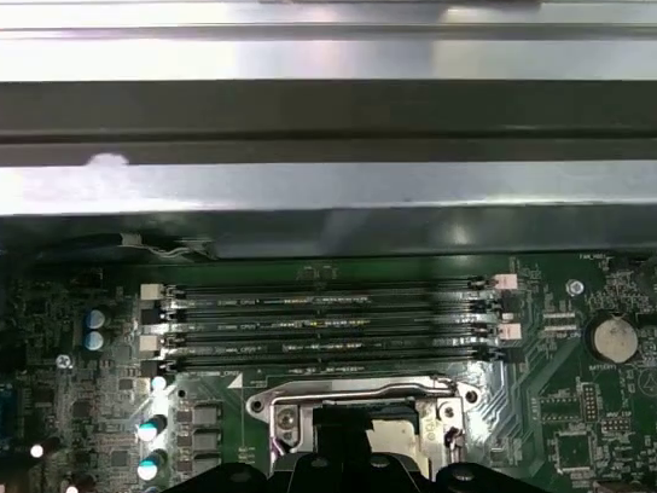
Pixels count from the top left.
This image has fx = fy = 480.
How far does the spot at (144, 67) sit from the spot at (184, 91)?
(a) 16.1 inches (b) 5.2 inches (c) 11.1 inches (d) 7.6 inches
d

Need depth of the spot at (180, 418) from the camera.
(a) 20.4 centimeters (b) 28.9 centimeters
a

